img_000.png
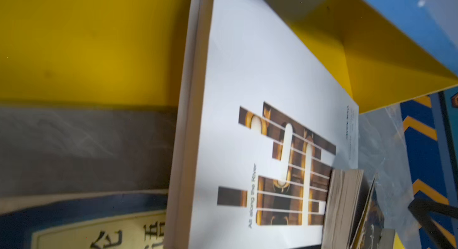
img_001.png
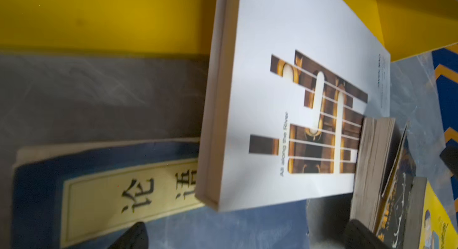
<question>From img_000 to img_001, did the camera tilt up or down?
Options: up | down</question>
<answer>down</answer>
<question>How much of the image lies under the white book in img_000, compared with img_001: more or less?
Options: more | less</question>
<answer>less</answer>
